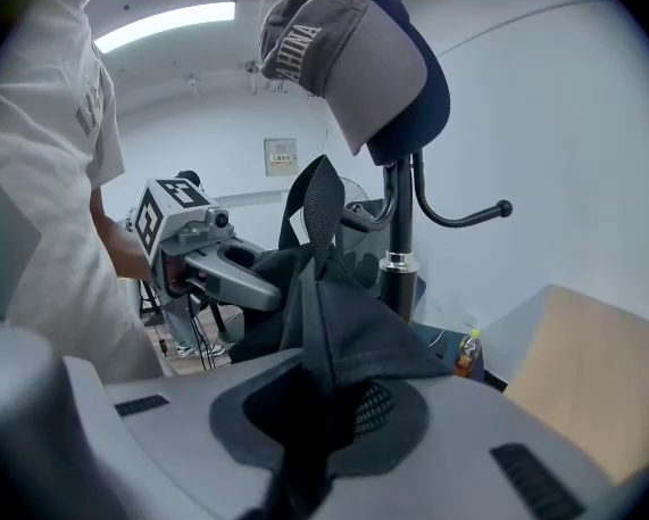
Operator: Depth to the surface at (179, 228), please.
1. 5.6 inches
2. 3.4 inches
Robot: 1.
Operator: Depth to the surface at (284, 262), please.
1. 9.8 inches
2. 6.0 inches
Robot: 2.
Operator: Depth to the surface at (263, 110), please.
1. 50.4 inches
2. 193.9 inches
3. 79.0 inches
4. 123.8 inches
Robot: 3.
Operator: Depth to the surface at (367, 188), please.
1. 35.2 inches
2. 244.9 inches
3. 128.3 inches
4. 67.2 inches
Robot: 4.
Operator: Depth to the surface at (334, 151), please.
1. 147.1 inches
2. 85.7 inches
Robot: 2.
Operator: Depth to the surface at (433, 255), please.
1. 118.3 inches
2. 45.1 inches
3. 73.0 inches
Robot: 2.
